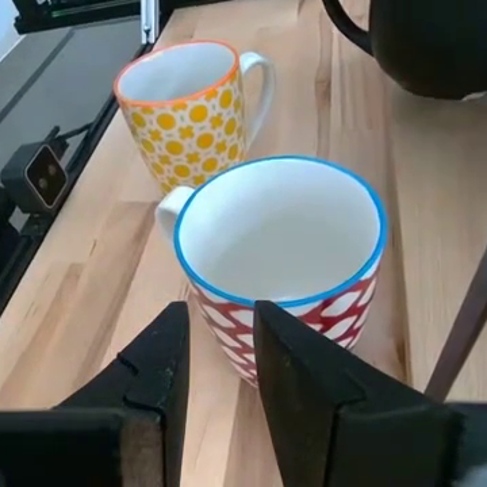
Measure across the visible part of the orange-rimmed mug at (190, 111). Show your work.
Actual size ≈ 11.2 cm
Opposite edges: (134, 137), (274, 73)
Size in pixels = √((274 - 134)² + (137 - 73)²) = 154 px
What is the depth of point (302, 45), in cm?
50.5
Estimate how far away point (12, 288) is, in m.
0.344
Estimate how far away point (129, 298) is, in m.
0.312
